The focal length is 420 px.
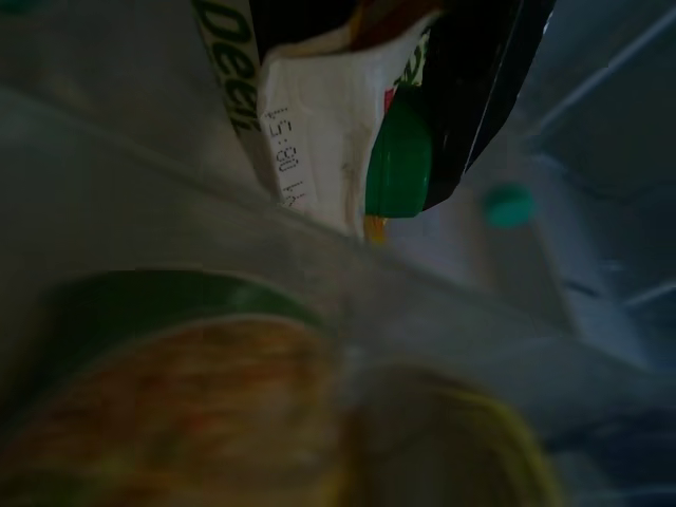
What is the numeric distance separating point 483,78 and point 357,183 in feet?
0.08

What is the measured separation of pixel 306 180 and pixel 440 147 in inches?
0.98

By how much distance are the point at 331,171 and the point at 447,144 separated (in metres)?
0.02

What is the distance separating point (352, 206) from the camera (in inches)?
2.88

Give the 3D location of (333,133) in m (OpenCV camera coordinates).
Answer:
(0.000, -0.020, 0.064)

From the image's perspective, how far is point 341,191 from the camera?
0.233ft

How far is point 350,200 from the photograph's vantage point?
0.237 ft

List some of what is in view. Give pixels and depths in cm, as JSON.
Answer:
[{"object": "green cap", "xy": [400, 163], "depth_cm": 7.2}]

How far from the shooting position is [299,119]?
0.06 meters

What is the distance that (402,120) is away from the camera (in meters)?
0.07

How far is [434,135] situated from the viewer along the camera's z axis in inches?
2.90

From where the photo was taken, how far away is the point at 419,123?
0.07 meters

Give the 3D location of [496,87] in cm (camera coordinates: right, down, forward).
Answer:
(2.5, -2.7, 6.4)

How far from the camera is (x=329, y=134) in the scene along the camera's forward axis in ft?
0.21
